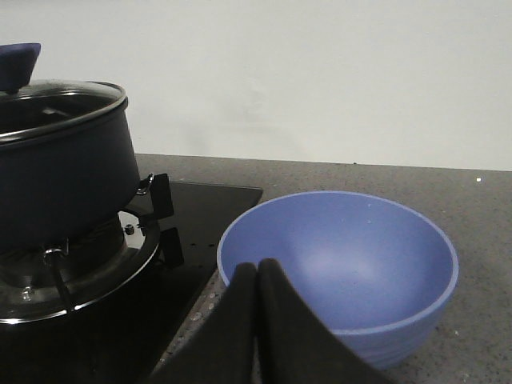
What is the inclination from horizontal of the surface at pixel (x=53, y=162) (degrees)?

Around 87°.

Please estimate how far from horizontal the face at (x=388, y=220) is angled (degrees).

Around 71°.

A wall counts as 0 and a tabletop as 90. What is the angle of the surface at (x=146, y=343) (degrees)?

Around 90°.

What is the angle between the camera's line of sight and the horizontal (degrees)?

Around 27°.

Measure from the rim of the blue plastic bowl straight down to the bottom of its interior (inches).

Around 2.5 inches.

